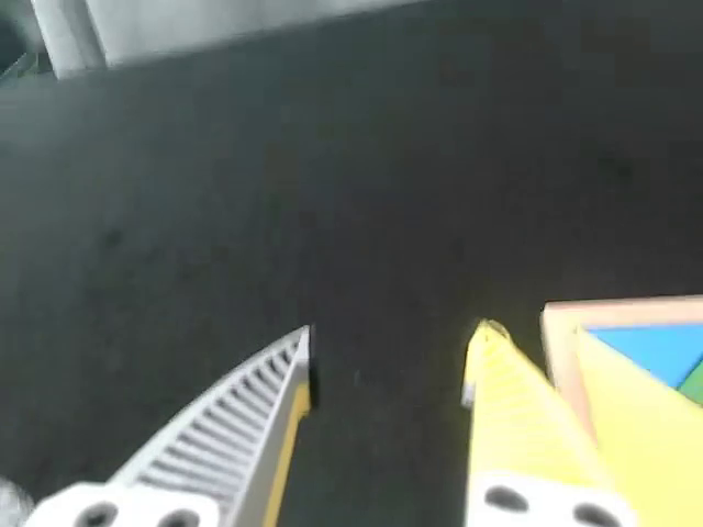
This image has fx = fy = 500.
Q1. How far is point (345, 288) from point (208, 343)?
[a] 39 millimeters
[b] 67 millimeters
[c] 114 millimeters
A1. b

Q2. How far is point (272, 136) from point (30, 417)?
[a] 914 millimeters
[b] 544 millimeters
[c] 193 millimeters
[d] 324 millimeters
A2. c

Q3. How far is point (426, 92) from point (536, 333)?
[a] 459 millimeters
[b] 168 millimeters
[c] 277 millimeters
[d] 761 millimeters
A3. b

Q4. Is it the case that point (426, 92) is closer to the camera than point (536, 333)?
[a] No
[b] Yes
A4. a

